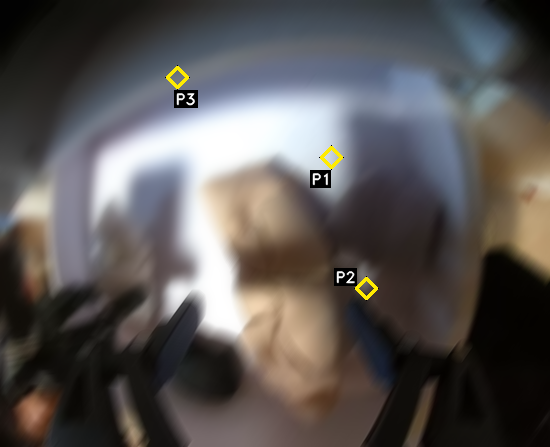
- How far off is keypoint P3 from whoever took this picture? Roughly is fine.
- About 20 cm
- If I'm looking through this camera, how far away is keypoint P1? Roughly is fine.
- About 16 cm
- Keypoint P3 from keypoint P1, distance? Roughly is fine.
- About 24 cm
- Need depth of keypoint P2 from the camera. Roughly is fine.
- About 16 cm
